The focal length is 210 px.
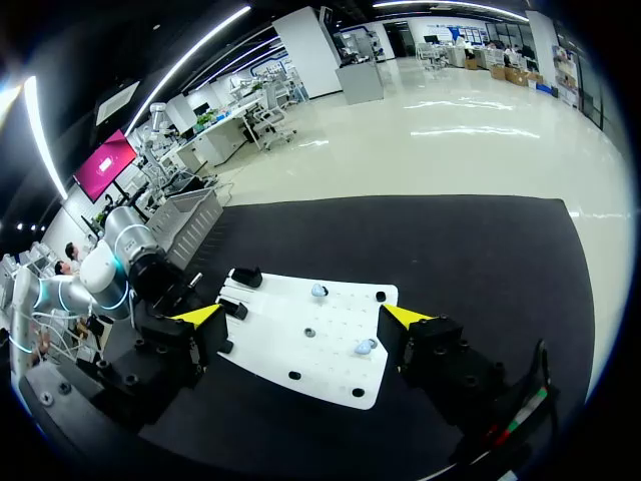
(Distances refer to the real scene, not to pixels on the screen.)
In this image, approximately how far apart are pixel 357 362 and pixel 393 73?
6391 mm

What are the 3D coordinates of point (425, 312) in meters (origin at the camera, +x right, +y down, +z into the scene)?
(0.141, 0.095, 0.216)

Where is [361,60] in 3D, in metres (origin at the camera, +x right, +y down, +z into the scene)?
(0.944, -3.114, 2.772)

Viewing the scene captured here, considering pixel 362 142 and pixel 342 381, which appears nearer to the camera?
pixel 342 381

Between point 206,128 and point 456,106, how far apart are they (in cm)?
427.7

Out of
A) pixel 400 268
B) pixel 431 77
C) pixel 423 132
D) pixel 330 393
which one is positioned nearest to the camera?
pixel 330 393

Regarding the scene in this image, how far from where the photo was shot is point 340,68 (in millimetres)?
2792

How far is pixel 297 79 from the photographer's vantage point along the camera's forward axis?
14.258 ft

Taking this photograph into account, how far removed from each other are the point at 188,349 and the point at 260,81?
17.761 ft

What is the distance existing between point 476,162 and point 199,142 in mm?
4229

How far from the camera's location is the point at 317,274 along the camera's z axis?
31.7 cm

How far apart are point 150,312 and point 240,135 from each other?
4.342 metres

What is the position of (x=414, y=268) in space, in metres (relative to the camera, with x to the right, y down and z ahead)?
(0.144, 0.046, 0.261)

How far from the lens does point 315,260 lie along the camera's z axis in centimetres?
33.7

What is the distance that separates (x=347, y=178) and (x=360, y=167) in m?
0.187

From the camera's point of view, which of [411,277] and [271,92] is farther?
[271,92]

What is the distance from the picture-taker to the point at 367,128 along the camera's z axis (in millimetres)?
2377

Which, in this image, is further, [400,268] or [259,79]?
[259,79]

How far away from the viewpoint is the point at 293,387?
208mm

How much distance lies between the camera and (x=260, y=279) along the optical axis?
32.8 centimetres

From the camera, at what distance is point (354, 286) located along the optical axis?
0.899ft

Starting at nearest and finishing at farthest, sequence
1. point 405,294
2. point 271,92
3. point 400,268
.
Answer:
point 405,294 → point 400,268 → point 271,92

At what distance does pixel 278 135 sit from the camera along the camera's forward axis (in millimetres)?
3064
